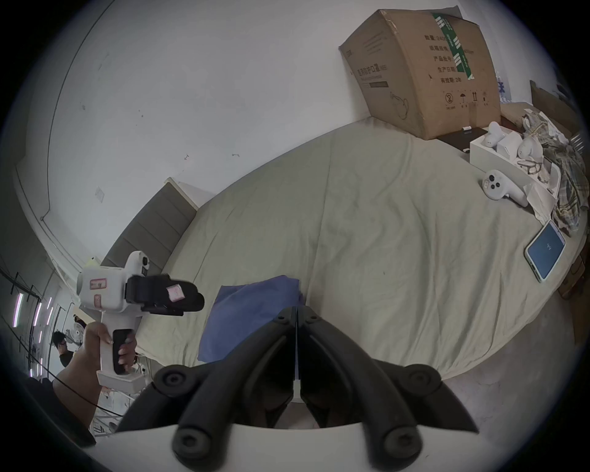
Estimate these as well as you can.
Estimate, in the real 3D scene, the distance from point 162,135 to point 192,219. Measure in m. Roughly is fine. Around 0.73 m.
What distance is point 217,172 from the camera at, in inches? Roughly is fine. 46 in.
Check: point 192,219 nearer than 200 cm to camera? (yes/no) Yes
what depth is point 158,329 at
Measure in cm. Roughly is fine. Roughly 48 cm.
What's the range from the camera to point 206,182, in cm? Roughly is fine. I'd estimate 123 cm.
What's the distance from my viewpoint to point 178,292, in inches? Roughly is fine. The depth is 8 in.
